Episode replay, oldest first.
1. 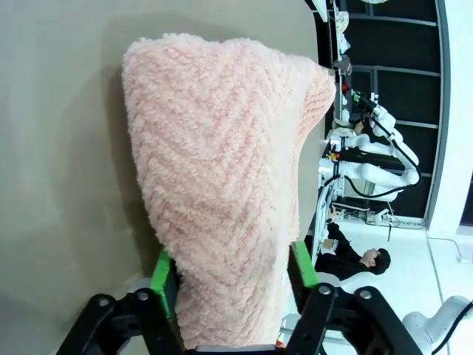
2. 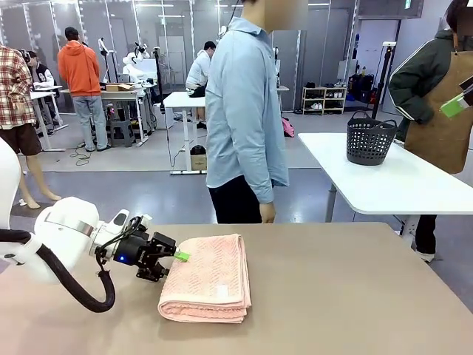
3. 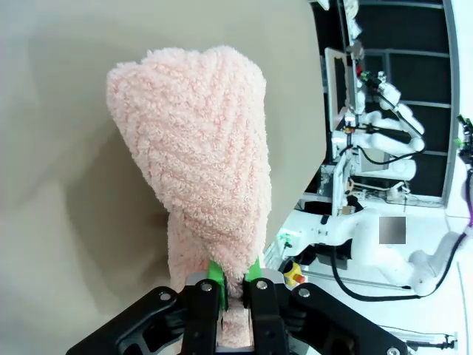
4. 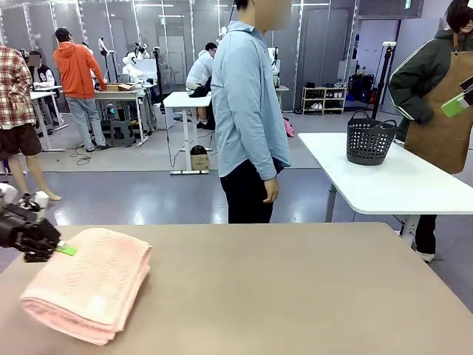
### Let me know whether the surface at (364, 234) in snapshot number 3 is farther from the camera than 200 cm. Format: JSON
{"estimate": false}

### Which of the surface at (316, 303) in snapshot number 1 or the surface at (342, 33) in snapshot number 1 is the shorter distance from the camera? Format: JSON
{"estimate": "surface at (316, 303) in snapshot number 1"}

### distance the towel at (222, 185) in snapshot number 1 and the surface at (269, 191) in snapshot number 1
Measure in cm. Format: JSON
{"estimate_cm": 2.7}

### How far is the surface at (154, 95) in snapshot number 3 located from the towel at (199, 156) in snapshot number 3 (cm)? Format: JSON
{"estimate_cm": 3.2}

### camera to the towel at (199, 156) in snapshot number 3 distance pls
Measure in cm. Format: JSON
{"estimate_cm": 10.8}

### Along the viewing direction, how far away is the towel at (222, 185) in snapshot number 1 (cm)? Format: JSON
{"estimate_cm": 12.0}

